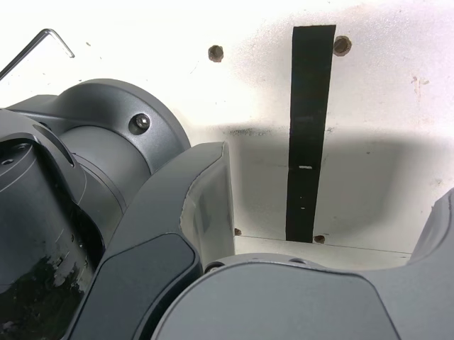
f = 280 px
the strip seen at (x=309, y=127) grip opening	20 mm.
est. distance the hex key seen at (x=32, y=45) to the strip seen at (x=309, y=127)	176 mm.
